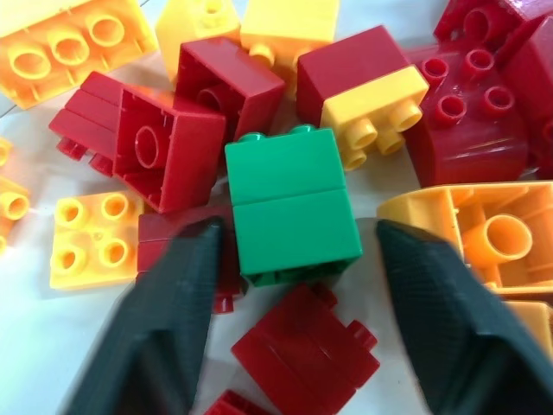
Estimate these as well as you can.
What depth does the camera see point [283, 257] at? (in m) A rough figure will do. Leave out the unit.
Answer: 0.09
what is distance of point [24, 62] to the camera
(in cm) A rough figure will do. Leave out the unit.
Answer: 12
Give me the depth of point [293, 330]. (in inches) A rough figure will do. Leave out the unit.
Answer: 4
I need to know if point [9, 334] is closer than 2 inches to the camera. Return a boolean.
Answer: false
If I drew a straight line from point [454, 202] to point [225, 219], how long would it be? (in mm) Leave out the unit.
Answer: 68
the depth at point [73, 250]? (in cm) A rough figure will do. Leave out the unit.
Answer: 11
